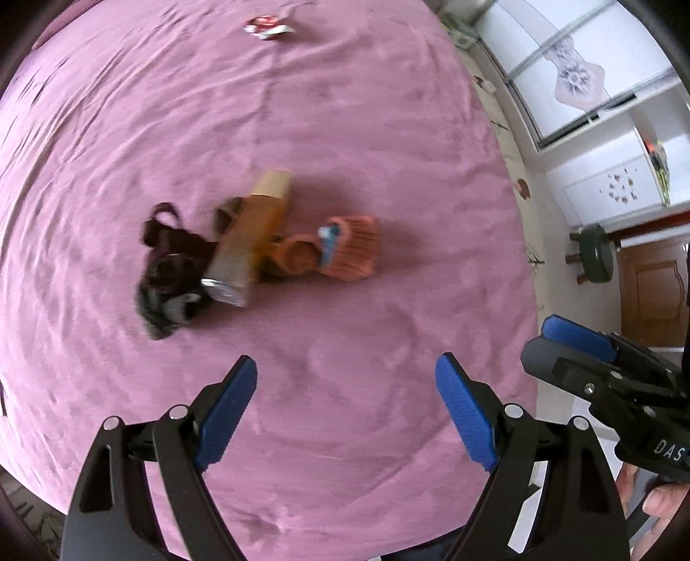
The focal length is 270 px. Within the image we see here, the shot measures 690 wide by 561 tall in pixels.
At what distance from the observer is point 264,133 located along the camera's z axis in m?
0.24

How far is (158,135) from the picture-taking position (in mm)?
207

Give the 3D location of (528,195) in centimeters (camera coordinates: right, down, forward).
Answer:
(93.8, -48.0, 107.0)

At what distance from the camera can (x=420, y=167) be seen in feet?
0.92

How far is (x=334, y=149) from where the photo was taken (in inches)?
10.01

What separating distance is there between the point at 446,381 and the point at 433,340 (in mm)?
162

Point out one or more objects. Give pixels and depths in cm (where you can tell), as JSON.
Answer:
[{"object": "dark green stool", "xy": [594, 255]}, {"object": "dark crumpled cloth", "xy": [168, 276], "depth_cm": 15.4}, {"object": "amber bottle", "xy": [250, 241], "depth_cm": 18.2}, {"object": "pink bed cover", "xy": [388, 129], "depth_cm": 27.5}]

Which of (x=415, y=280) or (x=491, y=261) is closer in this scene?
(x=415, y=280)

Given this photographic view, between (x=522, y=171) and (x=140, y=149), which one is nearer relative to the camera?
(x=140, y=149)

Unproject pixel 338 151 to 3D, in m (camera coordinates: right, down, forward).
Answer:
(-0.009, -0.145, 0.256)

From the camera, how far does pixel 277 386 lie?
0.22 m

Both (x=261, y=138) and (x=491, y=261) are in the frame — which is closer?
(x=261, y=138)

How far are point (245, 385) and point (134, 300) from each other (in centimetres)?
18.4

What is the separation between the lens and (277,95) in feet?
0.80

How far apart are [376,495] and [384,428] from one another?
0.09m

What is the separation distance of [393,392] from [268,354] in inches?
4.84

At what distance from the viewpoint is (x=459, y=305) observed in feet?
0.90

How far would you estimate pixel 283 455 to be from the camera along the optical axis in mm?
211
